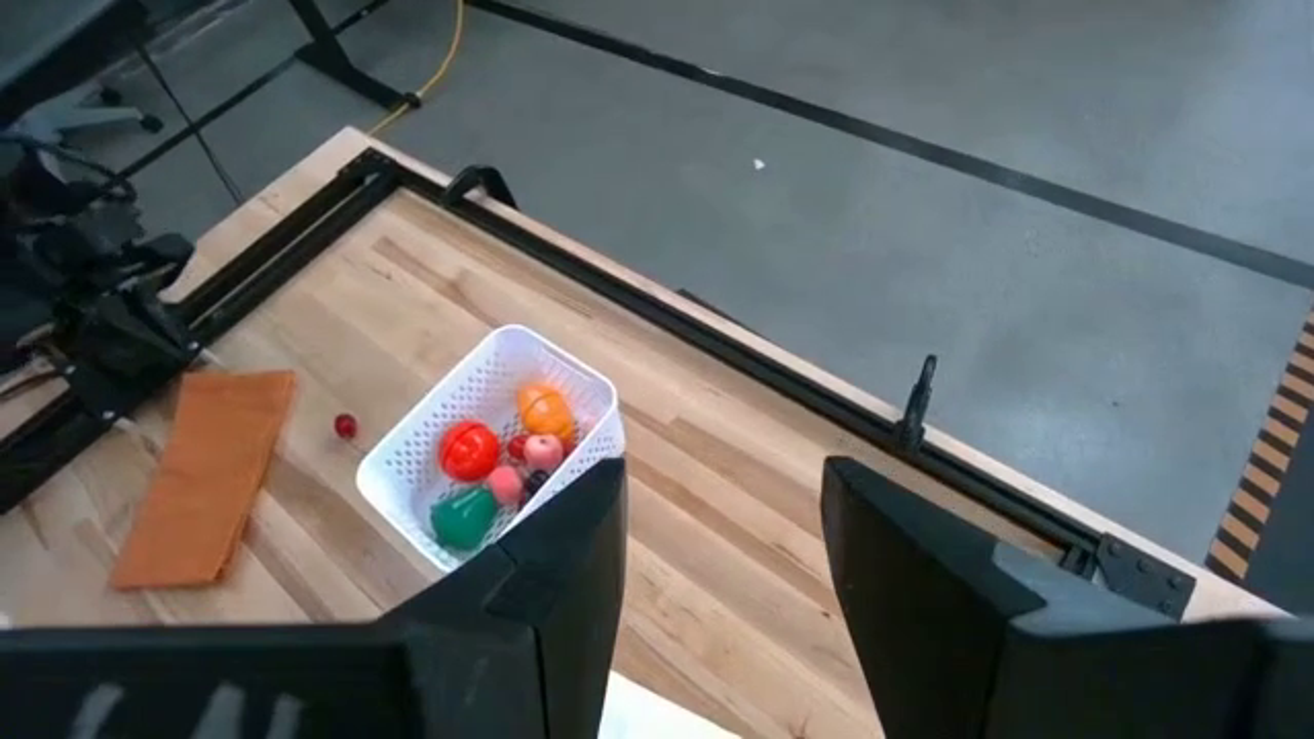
Operator: Which way sideways should the small red ball at (343, 423) move so that it sits halfway across the photo horizontally?
Robot: right
Operator: Does the red tomato-like ball at (467, 450) measure more than 4 inches in width? True or false?
Robot: False
Operator: For the small red ball at (343, 423) to reach the location of the red tomato-like ball at (467, 450), what distances along the camera's left/right, up/down and forward/back are needed? I need it in inches. A rough figure will do. Use signs: + is right and up and forward.
Robot: [6, -1, -3]
